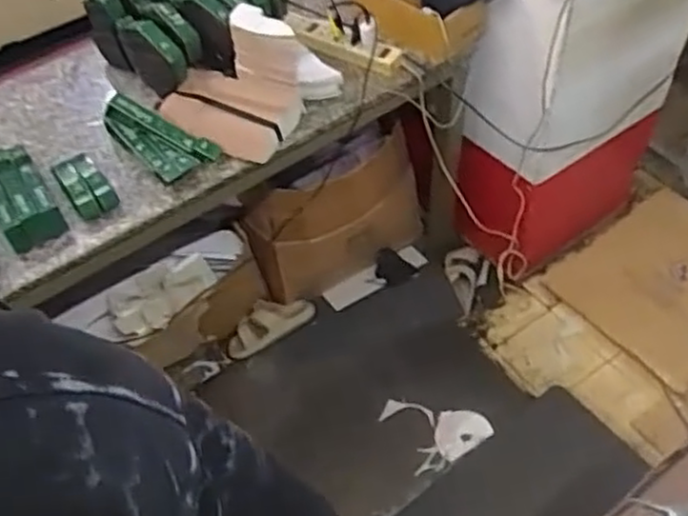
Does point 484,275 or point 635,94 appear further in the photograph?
point 484,275

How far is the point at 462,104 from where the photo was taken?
67.22 inches

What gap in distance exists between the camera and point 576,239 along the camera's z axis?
220.0 cm

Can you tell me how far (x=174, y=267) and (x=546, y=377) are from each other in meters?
1.03

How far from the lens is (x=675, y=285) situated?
2.04 metres

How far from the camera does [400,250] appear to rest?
218.6 centimetres

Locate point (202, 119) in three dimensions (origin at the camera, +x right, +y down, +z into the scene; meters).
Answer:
(-0.289, -0.283, 1.490)

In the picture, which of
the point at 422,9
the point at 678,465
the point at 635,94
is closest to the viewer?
the point at 678,465

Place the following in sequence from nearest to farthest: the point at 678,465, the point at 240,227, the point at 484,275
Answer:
1. the point at 678,465
2. the point at 240,227
3. the point at 484,275

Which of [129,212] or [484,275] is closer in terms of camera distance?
[129,212]

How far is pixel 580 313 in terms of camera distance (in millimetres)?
2072

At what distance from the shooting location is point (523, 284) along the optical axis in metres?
2.14

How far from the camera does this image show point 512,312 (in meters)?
2.09

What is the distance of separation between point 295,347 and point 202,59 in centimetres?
94.7

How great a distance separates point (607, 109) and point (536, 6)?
1.271 feet

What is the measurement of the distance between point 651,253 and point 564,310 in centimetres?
31.0

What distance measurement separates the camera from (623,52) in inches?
63.16

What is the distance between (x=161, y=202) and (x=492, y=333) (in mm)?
1072

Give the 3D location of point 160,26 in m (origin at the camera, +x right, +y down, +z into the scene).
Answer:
(-0.392, -0.495, 1.559)

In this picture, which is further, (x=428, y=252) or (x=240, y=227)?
(x=428, y=252)

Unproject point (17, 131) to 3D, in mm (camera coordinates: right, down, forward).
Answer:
(-717, -278, 1605)

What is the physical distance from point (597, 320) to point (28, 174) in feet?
4.92

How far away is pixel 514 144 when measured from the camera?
1.75 meters
